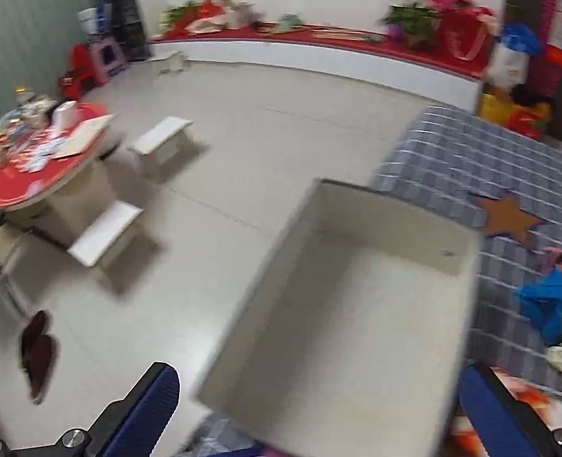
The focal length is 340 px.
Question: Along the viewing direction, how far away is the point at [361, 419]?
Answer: 0.30 m

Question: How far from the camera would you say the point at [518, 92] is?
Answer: 1.28 m

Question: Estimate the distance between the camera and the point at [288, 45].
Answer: 1.92 m

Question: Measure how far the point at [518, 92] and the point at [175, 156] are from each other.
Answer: 1.78 m

